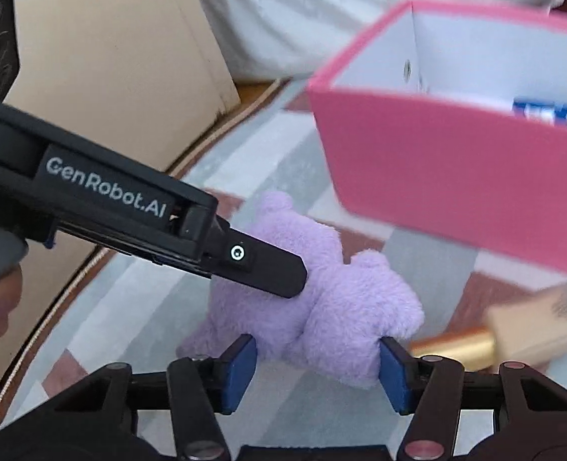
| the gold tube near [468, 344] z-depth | 7.0 in |
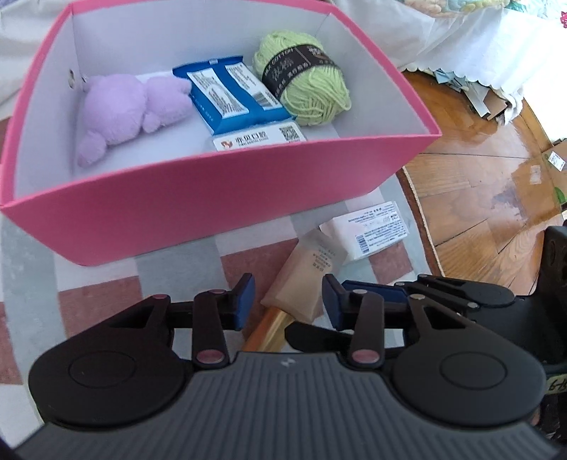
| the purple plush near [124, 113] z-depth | 6.5 in |
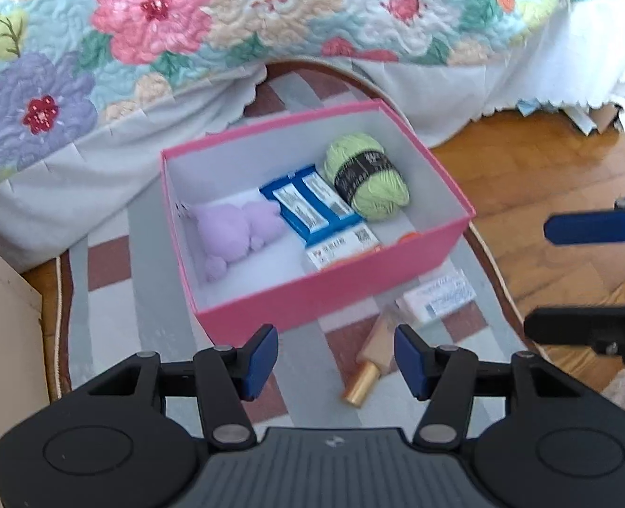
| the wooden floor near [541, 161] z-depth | 21.5 in |
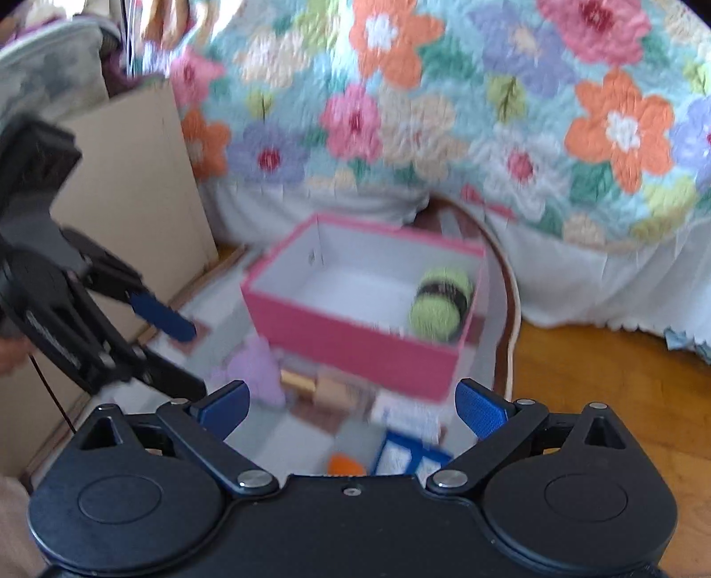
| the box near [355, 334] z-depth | 14.4 in |
